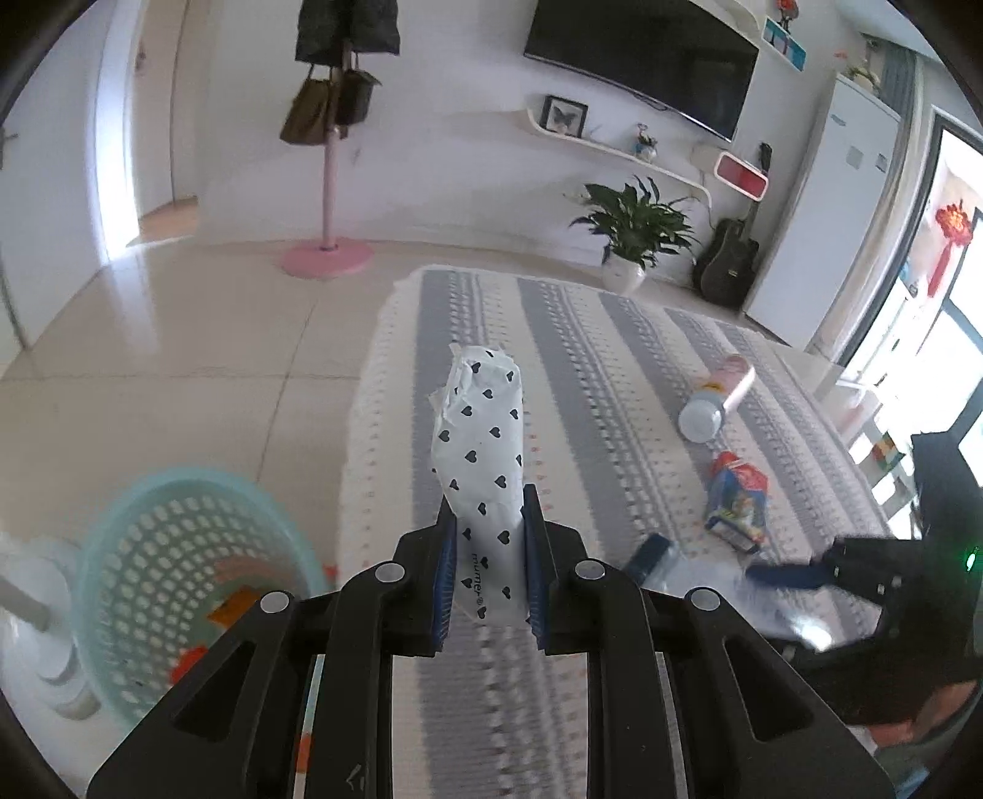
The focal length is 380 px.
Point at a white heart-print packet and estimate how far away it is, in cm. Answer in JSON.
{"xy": [481, 454], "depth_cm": 10.9}
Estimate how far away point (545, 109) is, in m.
1.174
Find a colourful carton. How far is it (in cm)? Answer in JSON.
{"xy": [737, 503], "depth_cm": 26.0}
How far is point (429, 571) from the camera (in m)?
0.085
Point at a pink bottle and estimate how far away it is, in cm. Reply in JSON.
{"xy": [718, 400], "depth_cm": 31.9}
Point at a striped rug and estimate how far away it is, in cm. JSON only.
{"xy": [615, 381], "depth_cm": 37.1}
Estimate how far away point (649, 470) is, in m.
0.291
